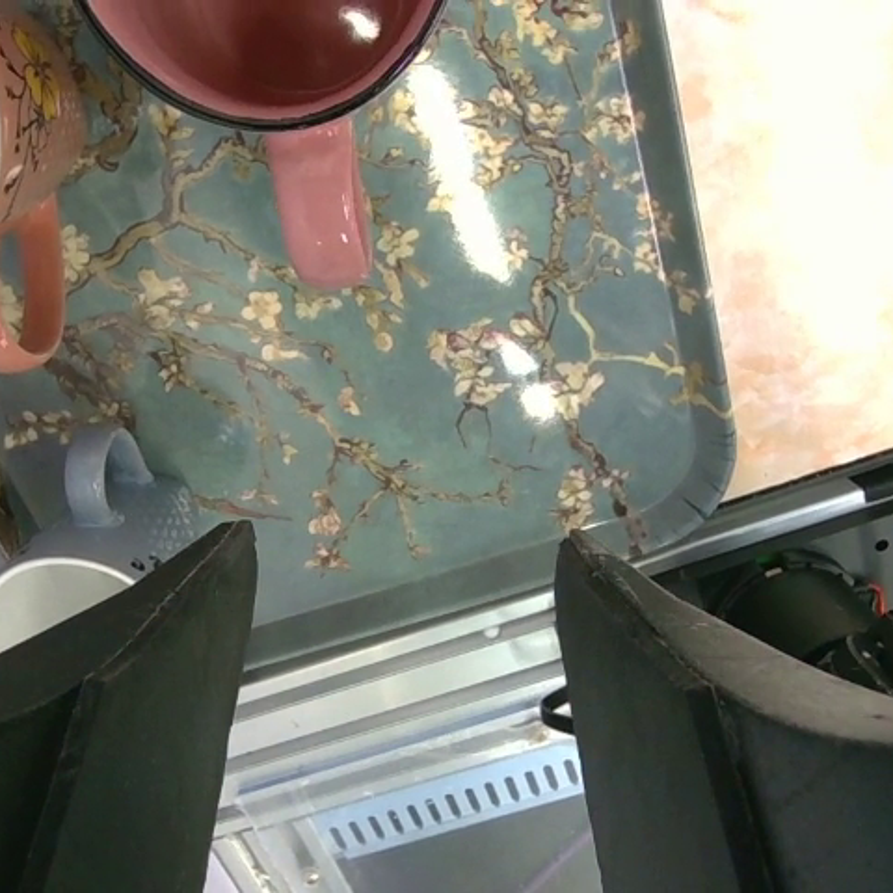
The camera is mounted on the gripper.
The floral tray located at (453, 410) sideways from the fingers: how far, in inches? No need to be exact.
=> 1 inch right
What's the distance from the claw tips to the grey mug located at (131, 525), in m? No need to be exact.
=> about 0.16 meters
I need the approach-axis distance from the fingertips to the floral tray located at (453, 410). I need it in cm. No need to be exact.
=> about 14 centimeters
